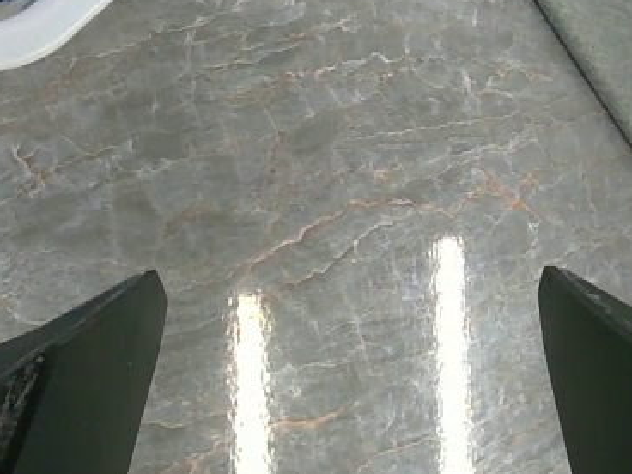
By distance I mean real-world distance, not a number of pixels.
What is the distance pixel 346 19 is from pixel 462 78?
83 millimetres

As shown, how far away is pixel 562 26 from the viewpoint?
430 millimetres

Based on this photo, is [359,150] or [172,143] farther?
[359,150]

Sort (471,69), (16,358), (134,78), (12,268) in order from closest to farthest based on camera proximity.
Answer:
(16,358)
(12,268)
(134,78)
(471,69)

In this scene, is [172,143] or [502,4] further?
[502,4]

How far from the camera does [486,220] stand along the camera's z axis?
40.7cm

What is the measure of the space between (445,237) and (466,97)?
3.41 inches

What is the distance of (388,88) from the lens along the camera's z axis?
0.378m

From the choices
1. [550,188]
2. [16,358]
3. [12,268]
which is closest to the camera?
[16,358]

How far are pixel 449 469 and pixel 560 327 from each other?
29.0 centimetres

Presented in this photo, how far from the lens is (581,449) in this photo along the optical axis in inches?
4.78

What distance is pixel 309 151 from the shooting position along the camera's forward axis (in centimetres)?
35.8

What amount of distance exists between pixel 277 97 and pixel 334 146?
0.041 m

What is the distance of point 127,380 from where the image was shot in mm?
131

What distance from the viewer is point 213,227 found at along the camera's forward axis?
0.336 metres

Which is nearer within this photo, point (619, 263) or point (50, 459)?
point (50, 459)

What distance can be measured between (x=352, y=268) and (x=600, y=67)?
23.0cm

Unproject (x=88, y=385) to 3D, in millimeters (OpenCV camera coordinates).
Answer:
(-37, 24, 112)

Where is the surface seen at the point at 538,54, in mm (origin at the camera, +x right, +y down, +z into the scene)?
(145, -119, 425)

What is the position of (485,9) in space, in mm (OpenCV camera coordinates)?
(105, -142, 406)

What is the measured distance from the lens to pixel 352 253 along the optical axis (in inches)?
14.51

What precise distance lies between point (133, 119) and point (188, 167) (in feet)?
0.112

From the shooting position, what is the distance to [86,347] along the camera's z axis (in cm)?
11.1
